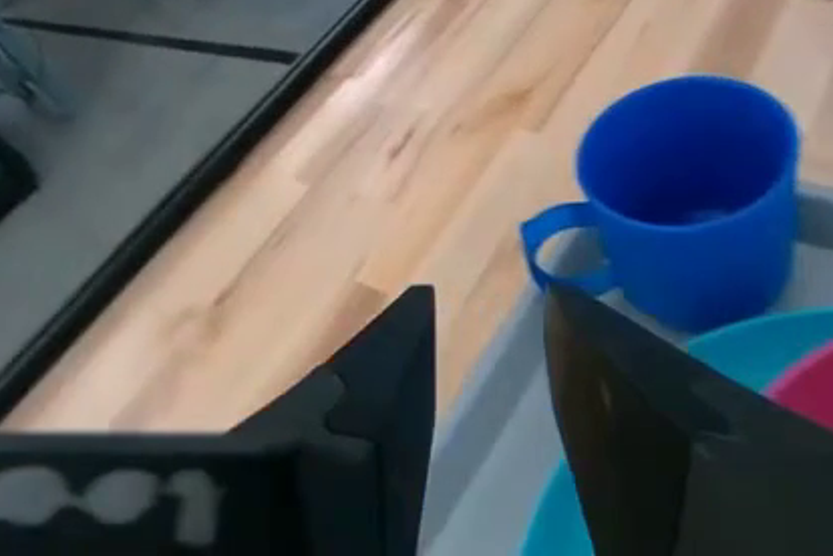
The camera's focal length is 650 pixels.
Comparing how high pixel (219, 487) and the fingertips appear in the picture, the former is lower.
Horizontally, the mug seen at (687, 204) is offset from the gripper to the right.
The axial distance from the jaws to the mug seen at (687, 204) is 8.4 in.
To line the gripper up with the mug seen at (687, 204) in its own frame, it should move 4.6 in to the right and 2.4 in down.
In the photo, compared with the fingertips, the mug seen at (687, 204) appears higher.
